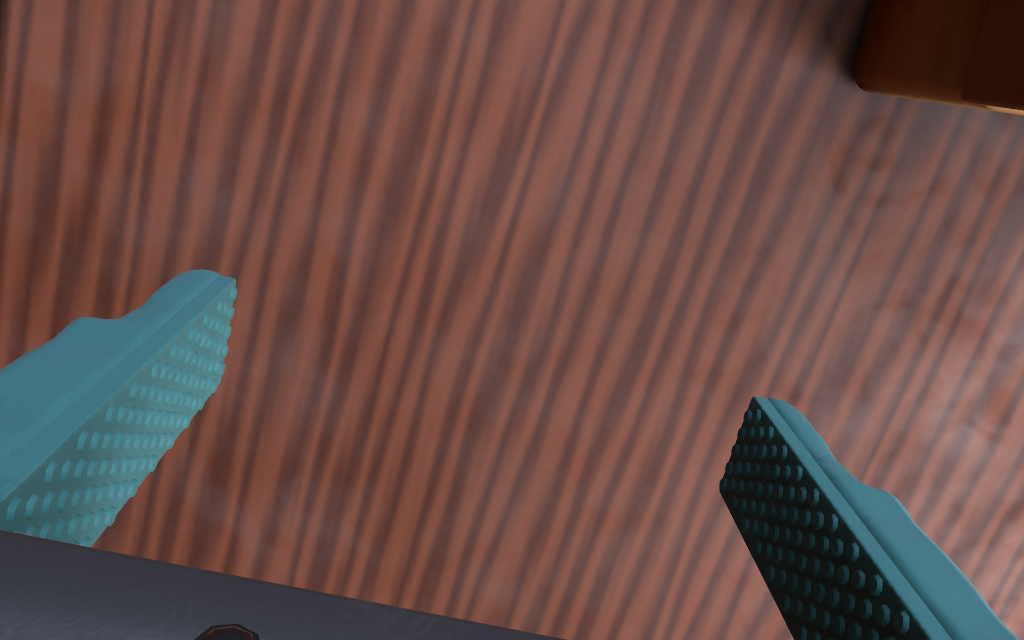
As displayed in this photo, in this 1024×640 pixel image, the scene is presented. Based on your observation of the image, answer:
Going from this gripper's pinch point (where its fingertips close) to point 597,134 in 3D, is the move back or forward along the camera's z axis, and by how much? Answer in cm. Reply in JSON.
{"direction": "forward", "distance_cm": 24.9}

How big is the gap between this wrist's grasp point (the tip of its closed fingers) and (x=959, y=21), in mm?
265

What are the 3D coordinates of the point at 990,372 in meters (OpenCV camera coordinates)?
(0.266, 0.029, 0.480)

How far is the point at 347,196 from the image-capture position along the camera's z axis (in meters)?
0.441

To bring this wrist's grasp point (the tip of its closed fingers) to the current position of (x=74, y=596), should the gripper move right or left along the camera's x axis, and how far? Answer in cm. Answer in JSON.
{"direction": "left", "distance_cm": 2.8}

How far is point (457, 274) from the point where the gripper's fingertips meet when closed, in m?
0.274

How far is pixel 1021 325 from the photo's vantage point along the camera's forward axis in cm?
47.2

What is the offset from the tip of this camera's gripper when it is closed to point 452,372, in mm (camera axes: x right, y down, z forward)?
(-28, 14, 288)

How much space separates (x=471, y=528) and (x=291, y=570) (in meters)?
0.110

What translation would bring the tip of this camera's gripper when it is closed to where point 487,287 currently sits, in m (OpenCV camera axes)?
(-0.008, -0.032, 0.273)

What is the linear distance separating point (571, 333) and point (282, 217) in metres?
0.164

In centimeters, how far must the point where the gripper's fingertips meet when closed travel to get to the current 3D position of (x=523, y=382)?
29.1

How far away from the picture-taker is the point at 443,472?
492mm

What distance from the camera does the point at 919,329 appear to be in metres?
0.471

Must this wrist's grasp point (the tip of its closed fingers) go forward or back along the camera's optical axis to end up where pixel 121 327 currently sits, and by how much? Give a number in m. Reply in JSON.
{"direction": "back", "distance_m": 0.048}

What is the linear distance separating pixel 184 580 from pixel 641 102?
0.393 meters

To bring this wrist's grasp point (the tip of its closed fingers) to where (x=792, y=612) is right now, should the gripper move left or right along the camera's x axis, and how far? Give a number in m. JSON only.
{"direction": "right", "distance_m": 0.053}

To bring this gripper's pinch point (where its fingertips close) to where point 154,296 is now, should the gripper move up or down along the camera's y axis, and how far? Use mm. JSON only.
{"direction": "up", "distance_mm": 19}

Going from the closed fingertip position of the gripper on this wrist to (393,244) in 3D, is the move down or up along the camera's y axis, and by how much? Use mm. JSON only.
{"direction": "up", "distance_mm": 54}

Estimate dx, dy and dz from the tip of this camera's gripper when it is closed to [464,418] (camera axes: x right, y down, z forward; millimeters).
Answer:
(-22, 40, 296)
